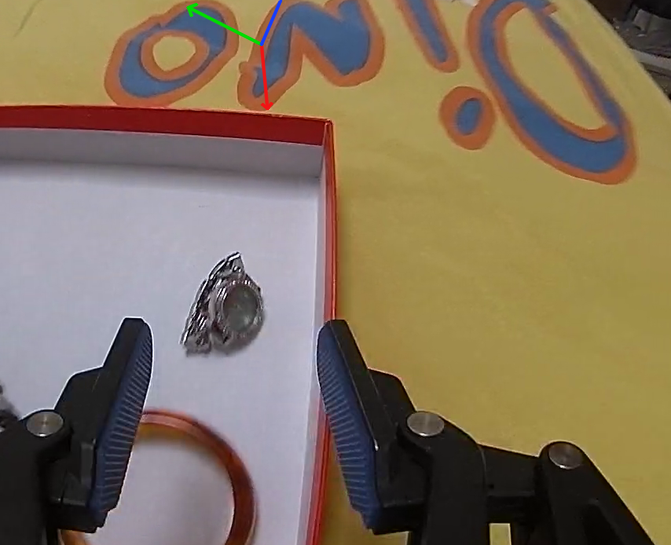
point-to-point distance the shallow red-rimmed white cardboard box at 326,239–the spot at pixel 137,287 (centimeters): 8.4
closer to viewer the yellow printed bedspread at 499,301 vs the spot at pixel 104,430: spot at pixel 104,430
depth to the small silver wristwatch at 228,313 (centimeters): 19.2
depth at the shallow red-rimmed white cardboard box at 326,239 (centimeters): 18.8
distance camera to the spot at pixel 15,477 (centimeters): 5.7
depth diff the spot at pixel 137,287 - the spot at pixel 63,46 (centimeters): -7.0
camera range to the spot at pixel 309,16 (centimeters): 29.7
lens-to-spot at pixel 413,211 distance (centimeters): 22.7
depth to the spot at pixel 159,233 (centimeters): 20.9
